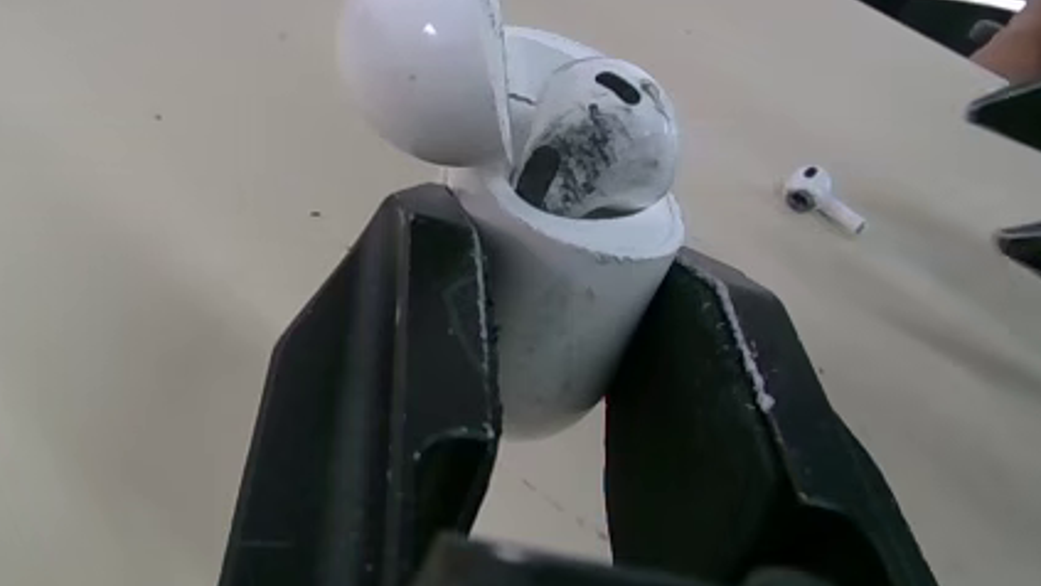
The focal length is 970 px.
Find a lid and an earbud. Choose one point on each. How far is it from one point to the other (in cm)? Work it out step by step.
Lid: pixel (422, 50), depth ≈ 7.1 cm
Earbud: pixel (601, 148), depth ≈ 7.6 cm
Offset in the image plane ≈ 1.5 cm
Depth offset = 7.6 - 7.1 = 0.5 cm
Straight-line distance = √(offset in the image plane² + depth offset²) = √(1.5² + 0.5²) = 1.6 cm
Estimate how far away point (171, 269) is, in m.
0.20
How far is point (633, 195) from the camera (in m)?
0.08
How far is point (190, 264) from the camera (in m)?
0.21
